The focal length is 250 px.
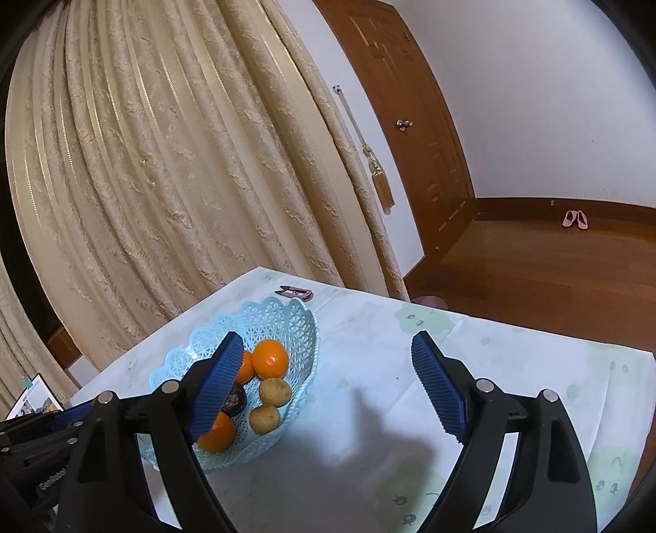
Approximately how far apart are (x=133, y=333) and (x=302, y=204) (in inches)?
26.68

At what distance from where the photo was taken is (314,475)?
13.0cm

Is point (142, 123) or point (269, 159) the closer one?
point (142, 123)

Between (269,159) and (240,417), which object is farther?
(269,159)

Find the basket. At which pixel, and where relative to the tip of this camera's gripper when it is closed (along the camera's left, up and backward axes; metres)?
[295, 320], offset (0.030, -0.014, -0.118)

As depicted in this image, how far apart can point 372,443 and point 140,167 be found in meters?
0.824

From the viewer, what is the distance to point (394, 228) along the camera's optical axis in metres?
1.303

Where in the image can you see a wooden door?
(410, 123)

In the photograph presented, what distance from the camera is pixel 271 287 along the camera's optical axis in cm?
45.4

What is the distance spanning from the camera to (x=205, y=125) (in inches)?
25.22

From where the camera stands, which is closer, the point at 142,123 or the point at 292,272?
the point at 142,123

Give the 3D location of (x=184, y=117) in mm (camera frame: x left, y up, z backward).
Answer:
(465, 502, -629)

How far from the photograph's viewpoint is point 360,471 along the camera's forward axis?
0.122 metres

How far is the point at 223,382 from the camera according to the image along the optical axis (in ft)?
0.278

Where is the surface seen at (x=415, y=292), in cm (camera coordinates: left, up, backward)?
(-56.2, -14.1, -148.9)

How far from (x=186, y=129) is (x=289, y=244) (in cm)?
54.5

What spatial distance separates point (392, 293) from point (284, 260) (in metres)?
0.516

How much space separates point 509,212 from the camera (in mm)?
1730

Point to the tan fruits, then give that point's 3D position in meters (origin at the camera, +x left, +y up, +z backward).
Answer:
(275, 392), at (0.041, -0.101, -0.189)

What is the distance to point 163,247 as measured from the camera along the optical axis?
0.675 metres
